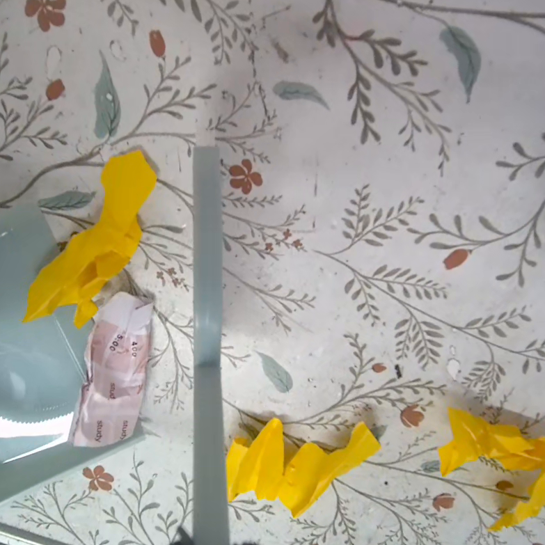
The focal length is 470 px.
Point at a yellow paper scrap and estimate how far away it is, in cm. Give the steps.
Pixel: (99, 251)
Edge pixels: (59, 307), (148, 164)
Size in the image = sqrt((148 - 59)^2 + (307 - 164)^2) = 168 px
True size: about 7.7 cm
Distance from the camera = focal length * true size / size in the image = 470 * 7.7 / 168 = 21.5 cm
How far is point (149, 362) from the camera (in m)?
0.25
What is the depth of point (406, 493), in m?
0.26
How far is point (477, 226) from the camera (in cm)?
20.7
